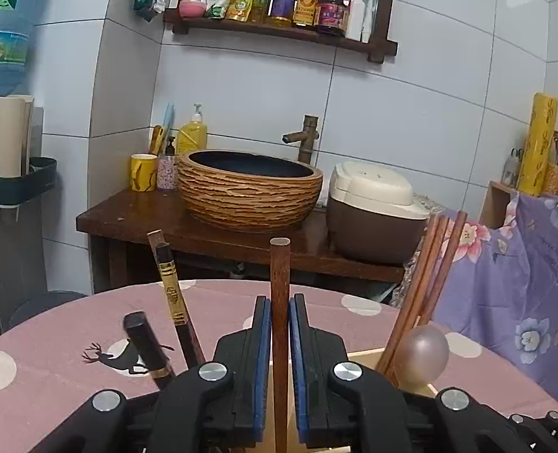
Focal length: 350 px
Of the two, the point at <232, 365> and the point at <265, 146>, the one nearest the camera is the point at <232, 365>.
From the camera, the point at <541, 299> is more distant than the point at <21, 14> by 0.252m.
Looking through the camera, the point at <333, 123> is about 1.100m away.
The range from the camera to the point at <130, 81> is 0.875m.
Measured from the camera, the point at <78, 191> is 0.771m away.
